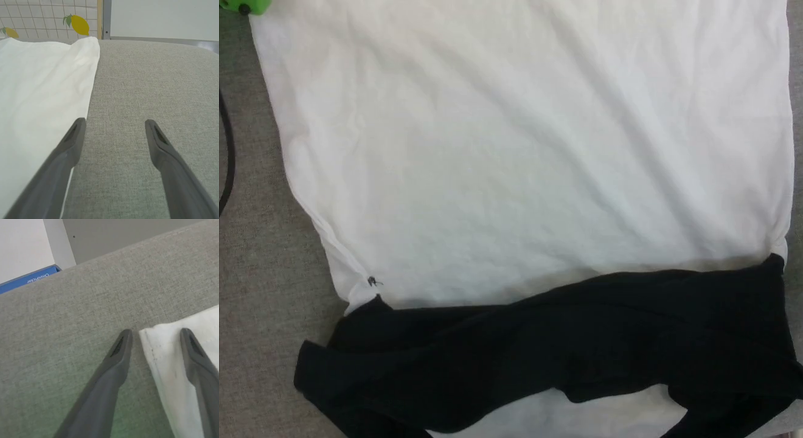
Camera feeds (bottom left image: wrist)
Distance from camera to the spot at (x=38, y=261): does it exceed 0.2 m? Yes.
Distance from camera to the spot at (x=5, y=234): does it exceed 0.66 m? No.
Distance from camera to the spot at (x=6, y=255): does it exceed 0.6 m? No.
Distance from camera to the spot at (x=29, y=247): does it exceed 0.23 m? Yes.
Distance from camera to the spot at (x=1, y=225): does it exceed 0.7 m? No.
